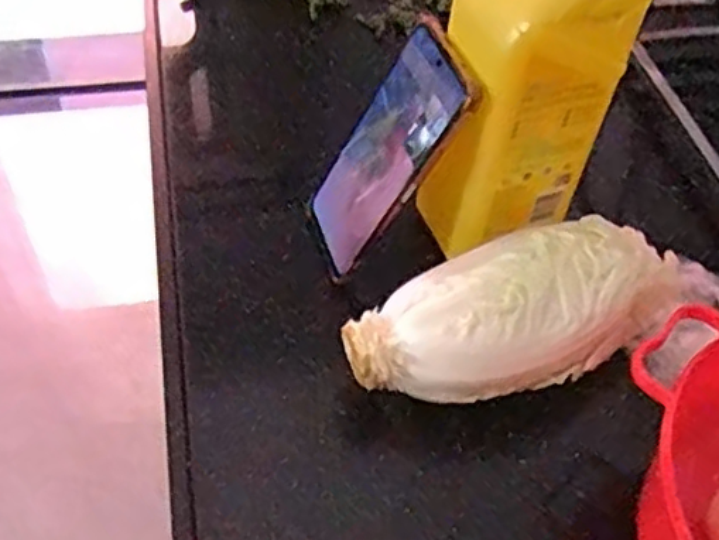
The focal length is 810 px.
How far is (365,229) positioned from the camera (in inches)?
20.21

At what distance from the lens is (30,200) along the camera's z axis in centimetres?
190.9

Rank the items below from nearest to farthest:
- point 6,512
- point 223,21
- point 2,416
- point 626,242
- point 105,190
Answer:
point 626,242
point 223,21
point 6,512
point 2,416
point 105,190

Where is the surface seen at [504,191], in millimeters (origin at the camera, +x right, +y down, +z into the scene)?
(88, -48, 502)

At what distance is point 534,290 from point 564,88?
0.361 feet

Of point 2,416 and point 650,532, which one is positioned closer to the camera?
point 650,532

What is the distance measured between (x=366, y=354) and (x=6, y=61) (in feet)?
6.49

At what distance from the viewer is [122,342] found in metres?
1.44

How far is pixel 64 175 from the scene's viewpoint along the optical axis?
1950 mm

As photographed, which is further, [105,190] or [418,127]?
[105,190]

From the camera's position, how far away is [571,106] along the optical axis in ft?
1.52

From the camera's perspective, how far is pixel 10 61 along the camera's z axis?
2119 mm

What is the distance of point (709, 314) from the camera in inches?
17.08

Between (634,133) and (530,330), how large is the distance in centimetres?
34.8

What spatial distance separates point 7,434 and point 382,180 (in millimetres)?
1072

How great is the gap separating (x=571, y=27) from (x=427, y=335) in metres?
0.17

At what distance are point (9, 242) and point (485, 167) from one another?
4.905 ft

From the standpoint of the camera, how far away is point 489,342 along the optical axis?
17.41 inches

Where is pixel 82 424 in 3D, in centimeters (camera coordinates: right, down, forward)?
(-45.6, 25.5, 132.0)

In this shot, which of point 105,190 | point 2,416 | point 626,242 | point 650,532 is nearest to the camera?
point 650,532

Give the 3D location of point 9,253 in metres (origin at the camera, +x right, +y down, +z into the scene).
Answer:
(-0.753, -0.035, 1.715)

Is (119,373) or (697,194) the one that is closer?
(697,194)

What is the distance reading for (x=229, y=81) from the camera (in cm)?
80.0
